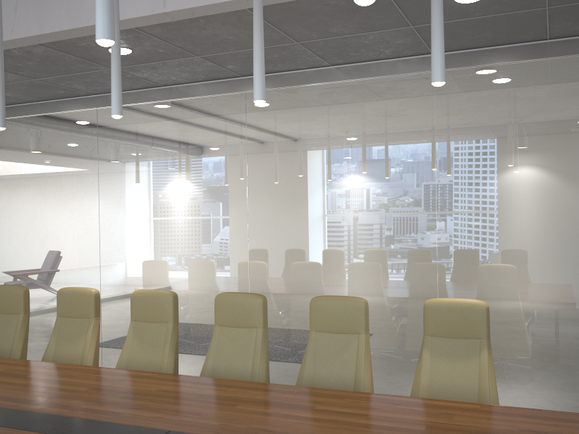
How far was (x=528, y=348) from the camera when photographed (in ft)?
18.5

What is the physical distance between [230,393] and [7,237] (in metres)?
5.43

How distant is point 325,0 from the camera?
174 inches

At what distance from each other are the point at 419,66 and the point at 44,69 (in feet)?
12.1

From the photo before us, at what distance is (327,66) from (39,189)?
404 cm

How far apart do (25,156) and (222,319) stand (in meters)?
4.51

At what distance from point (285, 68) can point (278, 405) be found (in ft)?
12.5

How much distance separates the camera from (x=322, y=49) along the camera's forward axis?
5691 mm

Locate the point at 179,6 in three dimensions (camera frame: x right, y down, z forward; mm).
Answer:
(-793, -1516, 4510)

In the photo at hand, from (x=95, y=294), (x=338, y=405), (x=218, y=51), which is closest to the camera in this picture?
(x=338, y=405)

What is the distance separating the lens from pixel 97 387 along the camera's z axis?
4041 mm

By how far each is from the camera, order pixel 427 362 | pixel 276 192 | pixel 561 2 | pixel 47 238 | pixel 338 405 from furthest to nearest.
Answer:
pixel 47 238 > pixel 276 192 > pixel 561 2 > pixel 427 362 > pixel 338 405

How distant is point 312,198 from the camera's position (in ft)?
21.1

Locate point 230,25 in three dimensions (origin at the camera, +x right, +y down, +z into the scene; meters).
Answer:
(-0.47, -1.51, 4.94)

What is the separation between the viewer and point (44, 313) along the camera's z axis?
25.7ft

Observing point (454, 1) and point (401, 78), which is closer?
point (454, 1)

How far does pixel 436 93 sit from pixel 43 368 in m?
4.17

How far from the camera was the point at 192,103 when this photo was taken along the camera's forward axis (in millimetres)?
6985

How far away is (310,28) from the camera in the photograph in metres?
5.06

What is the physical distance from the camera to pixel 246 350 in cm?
469

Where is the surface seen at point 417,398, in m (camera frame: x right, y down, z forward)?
(0.75, 1.07, 3.68)

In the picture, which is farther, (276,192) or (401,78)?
(276,192)

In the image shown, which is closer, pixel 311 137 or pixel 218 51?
pixel 218 51
